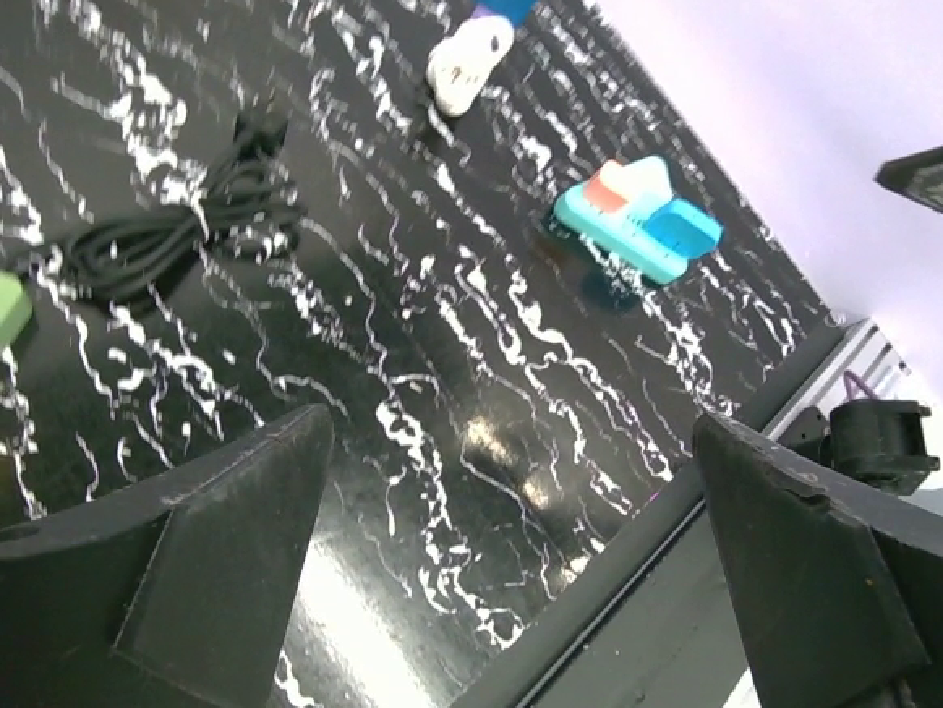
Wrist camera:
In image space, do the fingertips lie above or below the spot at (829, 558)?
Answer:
Above
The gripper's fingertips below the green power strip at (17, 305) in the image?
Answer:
Yes
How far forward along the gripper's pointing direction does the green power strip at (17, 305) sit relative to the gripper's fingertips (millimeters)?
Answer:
183 millimeters
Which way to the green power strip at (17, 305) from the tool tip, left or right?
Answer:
Left
